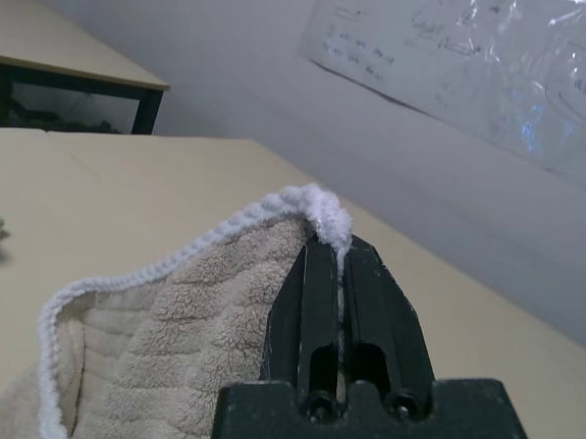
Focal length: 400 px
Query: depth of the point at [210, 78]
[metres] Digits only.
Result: 1.84
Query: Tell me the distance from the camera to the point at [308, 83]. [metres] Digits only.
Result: 1.57
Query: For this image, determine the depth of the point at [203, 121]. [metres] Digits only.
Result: 1.91
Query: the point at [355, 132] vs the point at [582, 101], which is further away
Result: point at [355, 132]
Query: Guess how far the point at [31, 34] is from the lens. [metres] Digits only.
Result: 1.38
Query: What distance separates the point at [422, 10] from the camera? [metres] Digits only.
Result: 1.30
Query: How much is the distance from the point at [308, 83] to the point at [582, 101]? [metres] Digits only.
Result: 0.91
